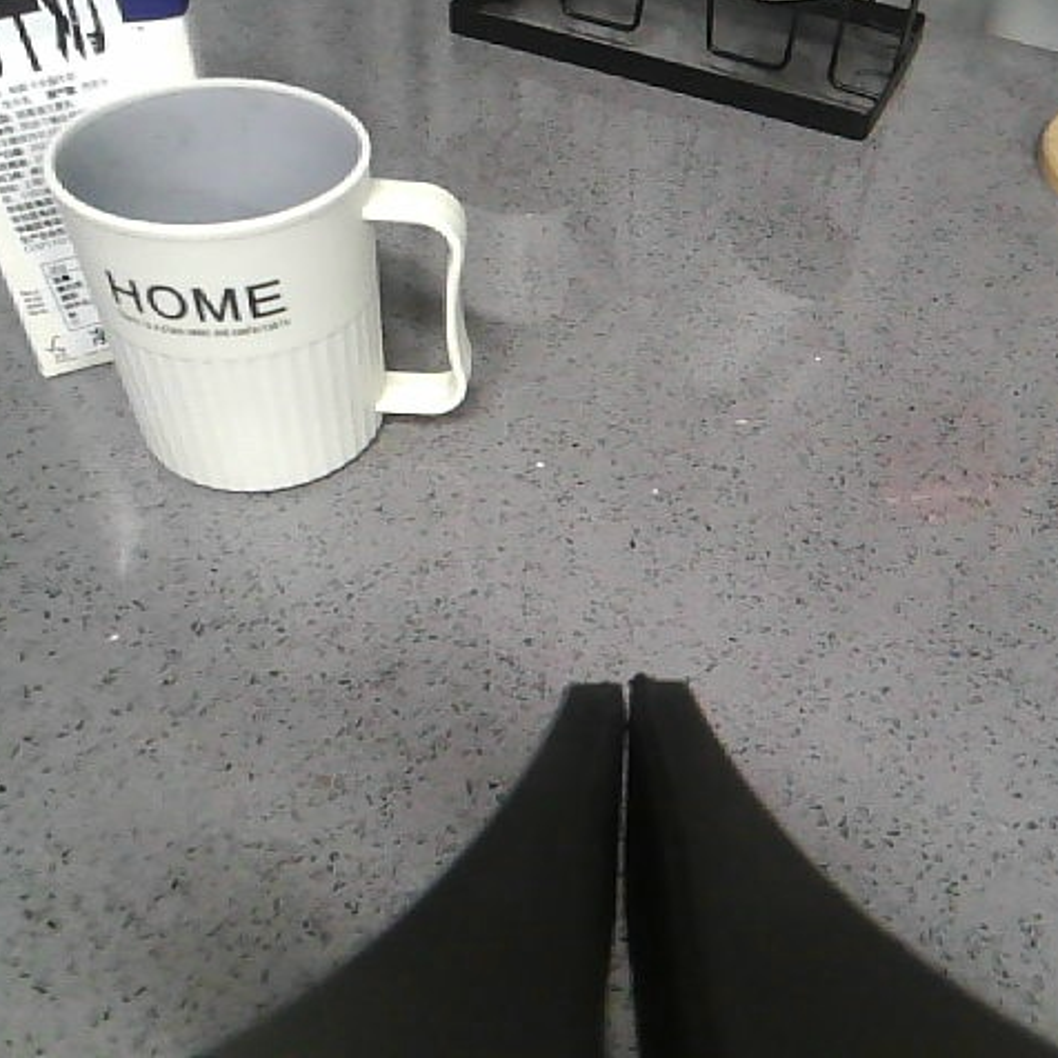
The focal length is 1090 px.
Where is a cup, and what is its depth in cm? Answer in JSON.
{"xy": [221, 203], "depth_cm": 34.3}
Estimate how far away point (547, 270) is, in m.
0.435
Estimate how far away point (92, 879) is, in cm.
25.5
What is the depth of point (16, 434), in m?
0.348
